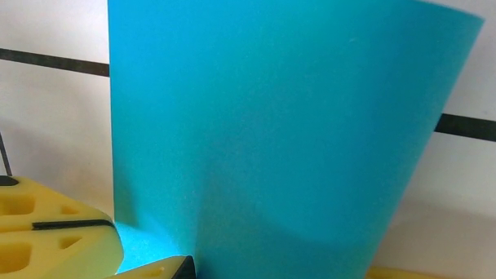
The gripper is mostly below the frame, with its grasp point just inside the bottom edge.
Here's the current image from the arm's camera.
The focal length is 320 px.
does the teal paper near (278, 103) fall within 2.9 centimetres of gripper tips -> No.
